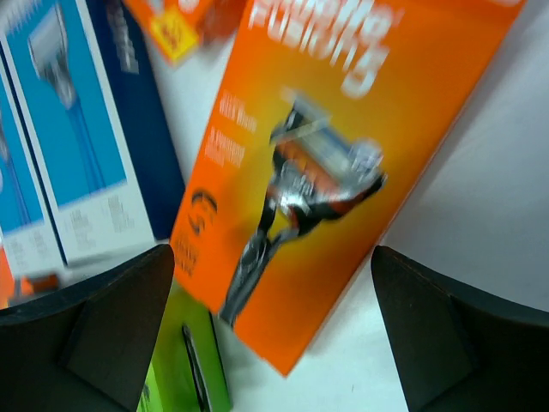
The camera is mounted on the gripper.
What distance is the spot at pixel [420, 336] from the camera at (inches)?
3.8 in
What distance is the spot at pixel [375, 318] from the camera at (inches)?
6.6 in
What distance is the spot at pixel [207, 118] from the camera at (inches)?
7.9 in
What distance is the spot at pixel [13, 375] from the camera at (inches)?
2.4 in
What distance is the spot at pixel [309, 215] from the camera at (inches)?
5.8 in
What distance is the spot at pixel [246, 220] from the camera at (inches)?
6.6 in
